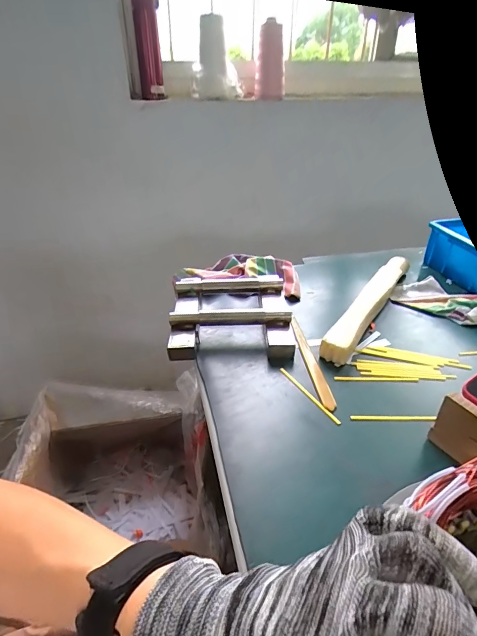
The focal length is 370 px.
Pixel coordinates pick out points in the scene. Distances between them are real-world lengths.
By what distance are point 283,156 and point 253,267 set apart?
0.771 m

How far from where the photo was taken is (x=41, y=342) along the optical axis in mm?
1368

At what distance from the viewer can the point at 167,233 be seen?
1.474 m

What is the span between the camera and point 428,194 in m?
1.660

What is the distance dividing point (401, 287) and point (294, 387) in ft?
1.051

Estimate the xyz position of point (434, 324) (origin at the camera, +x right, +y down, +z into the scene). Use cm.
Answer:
(31.3, 1.0, 59.4)

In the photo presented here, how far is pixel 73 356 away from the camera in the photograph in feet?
4.721

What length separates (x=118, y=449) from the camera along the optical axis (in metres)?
1.024

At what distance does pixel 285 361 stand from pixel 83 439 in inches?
23.05

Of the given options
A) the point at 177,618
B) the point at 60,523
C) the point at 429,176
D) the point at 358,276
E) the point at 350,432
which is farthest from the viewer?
the point at 429,176

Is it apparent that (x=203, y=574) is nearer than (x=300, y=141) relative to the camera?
Yes

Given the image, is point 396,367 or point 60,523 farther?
point 396,367

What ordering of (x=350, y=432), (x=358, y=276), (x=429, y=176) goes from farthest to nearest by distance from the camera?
1. (x=429, y=176)
2. (x=358, y=276)
3. (x=350, y=432)

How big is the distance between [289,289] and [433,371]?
0.264 meters

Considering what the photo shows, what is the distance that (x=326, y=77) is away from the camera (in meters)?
1.183

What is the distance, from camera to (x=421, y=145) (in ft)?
4.715

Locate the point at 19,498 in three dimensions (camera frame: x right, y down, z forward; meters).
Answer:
(-0.151, 0.124, 0.257)

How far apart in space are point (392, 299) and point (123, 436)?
26.77 inches

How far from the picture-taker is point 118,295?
4.511 feet

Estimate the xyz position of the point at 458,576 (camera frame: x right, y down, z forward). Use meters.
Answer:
(0.082, 0.096, 0.139)

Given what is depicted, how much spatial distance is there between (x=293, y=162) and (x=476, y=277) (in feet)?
2.826

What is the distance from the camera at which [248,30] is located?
3.824ft

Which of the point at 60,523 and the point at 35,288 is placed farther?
the point at 35,288
